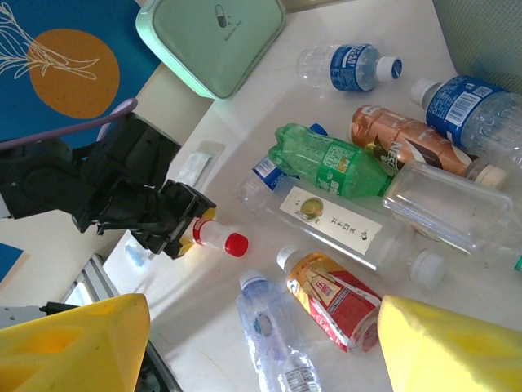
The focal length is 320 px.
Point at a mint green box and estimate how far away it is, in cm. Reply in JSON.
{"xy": [210, 41], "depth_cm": 62.1}
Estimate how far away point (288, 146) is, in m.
0.380
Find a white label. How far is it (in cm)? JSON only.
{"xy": [354, 230], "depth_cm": 31.2}
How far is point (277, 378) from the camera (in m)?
0.295
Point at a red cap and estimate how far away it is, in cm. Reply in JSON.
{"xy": [236, 245], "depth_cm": 43.1}
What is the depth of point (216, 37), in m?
0.626
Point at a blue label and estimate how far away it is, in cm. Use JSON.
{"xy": [459, 97], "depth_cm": 30.9}
